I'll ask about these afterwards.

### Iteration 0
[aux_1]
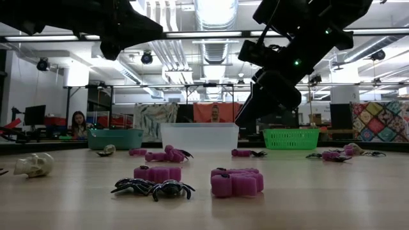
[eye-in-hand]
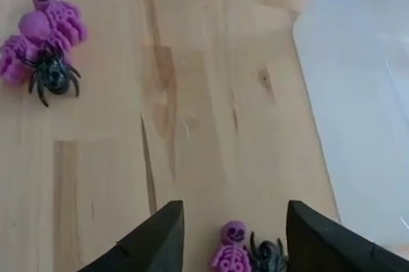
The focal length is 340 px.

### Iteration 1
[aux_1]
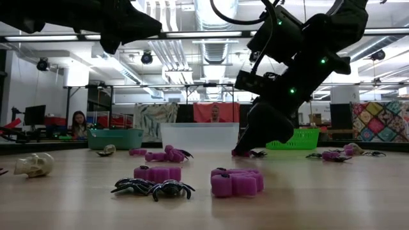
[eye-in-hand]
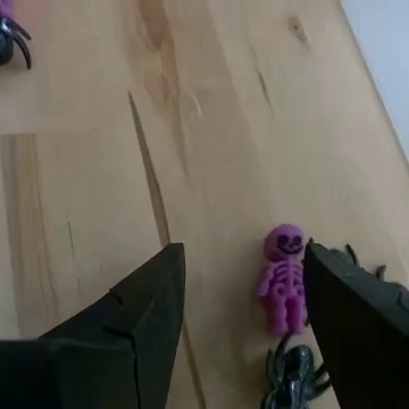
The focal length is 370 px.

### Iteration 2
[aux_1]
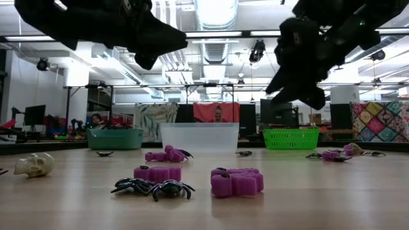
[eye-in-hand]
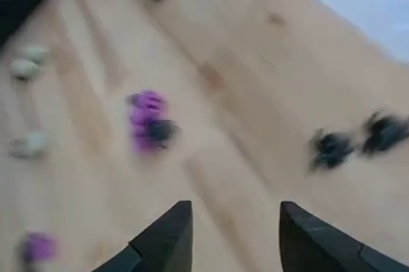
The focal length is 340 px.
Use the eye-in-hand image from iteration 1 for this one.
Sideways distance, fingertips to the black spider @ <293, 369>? right by 13 millimetres
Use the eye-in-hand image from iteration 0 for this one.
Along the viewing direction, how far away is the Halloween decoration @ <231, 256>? about 160 millimetres
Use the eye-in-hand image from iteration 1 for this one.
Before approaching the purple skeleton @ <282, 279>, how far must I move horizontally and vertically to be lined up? right by 10 millimetres, then down by 6 millimetres
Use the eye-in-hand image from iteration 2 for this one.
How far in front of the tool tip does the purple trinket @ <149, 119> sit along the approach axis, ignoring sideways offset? about 180 millimetres
